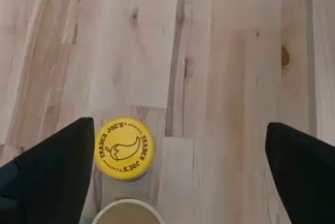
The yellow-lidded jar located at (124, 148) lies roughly 15.8 centimeters from the fingertips.
